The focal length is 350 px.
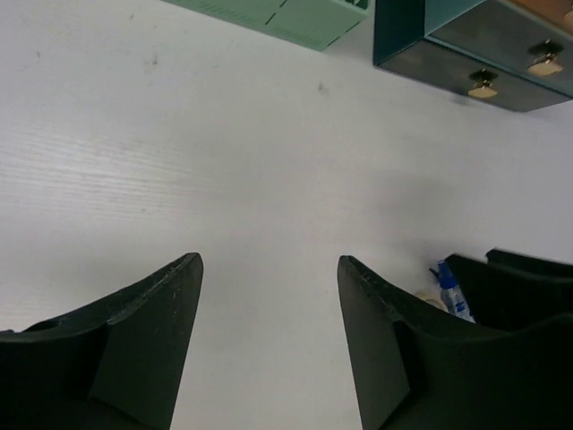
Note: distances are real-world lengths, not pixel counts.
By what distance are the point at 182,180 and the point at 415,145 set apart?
0.326m

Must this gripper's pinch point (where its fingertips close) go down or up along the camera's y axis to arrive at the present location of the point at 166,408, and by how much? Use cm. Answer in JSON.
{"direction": "down", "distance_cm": 4.1}

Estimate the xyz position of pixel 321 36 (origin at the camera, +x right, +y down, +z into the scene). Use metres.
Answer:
(0.044, -0.205, 0.387)

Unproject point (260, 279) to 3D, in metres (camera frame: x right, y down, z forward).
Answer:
(-0.025, 0.065, 0.389)

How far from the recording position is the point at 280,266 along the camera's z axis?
1.312 ft

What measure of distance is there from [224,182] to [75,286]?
0.556 ft

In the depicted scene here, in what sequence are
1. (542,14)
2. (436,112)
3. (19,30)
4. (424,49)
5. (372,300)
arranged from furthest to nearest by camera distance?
(436,112) > (424,49) > (542,14) > (19,30) > (372,300)

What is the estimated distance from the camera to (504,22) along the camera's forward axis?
0.361 metres

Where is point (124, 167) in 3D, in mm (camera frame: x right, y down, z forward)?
(-149, -50, 328)

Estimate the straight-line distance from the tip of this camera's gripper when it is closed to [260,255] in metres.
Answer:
0.241

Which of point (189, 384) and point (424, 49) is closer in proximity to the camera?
point (189, 384)

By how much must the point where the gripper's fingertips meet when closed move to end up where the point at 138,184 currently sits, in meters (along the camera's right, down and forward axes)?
(-0.133, -0.051, 0.184)

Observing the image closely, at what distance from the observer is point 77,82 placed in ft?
1.020

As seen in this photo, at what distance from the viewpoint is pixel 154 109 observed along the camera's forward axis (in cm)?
34.0

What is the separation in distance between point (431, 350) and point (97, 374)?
6.2cm

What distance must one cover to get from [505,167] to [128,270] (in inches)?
23.27

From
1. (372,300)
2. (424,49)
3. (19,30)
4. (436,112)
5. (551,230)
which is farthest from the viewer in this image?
(551,230)

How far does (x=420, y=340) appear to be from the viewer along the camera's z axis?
63 mm

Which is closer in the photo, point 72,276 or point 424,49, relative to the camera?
point 72,276

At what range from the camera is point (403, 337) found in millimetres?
73

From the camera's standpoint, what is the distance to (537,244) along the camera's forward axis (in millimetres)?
622

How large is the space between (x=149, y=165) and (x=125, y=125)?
0.042 m

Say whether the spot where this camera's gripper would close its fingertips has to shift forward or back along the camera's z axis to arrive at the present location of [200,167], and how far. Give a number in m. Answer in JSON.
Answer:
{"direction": "forward", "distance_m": 0.210}

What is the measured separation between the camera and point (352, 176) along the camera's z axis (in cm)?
44.2

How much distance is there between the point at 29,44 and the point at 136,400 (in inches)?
13.33

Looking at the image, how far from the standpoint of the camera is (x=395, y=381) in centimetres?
7.7

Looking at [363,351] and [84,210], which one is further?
[84,210]
